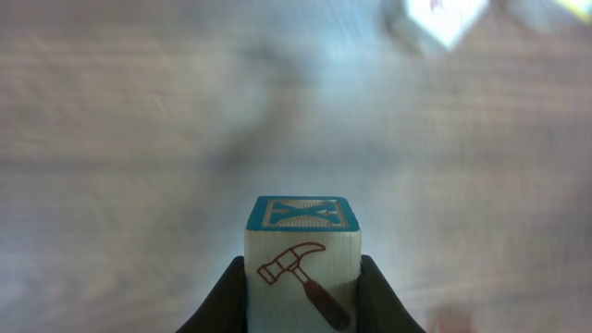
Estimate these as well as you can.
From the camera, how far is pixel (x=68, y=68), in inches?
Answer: 7 in
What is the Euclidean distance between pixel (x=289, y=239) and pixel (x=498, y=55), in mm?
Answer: 181 mm
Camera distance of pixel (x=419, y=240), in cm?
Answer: 21 cm
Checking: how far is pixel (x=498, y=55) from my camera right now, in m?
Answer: 0.18 m
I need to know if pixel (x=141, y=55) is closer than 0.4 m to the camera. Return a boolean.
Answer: True
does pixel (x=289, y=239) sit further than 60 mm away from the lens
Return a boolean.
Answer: True
